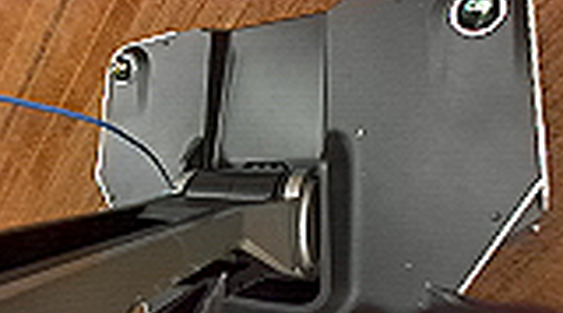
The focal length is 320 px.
**The spot at (54, 58) or the spot at (258, 209), farther from camera?**
The spot at (54, 58)

**I'd like the distance from the camera to the spot at (233, 121). Round it.**
51 cm

**Depth-wise, the spot at (68, 262) or the spot at (395, 5): which comes first?**
The spot at (68, 262)

**For this image, determine the depth of the spot at (466, 40). Round it.**
37 cm

